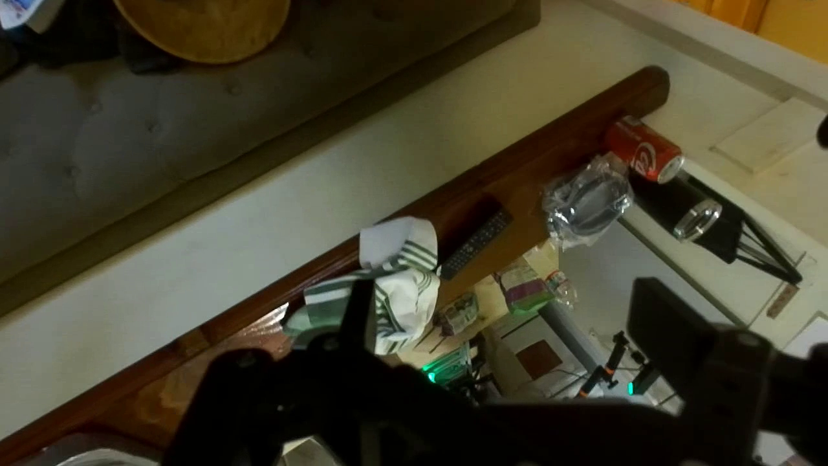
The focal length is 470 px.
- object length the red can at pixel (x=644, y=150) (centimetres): 13.2
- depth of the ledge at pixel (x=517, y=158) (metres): 0.765
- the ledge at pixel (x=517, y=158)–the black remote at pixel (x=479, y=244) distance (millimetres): 157
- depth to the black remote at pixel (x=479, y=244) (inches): 31.7
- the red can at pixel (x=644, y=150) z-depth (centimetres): 75.6
